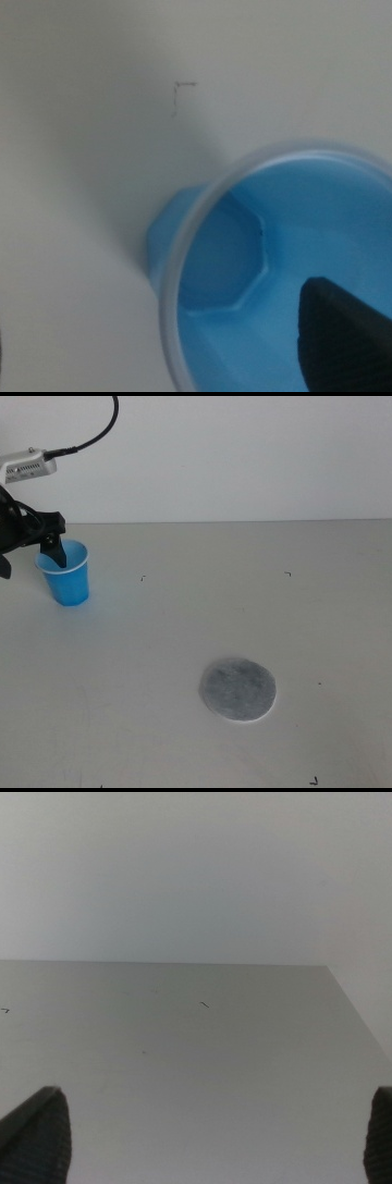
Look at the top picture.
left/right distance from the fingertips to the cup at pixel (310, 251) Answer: right 5.5 centimetres
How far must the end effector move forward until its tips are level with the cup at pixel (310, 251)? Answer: 4.9 centimetres
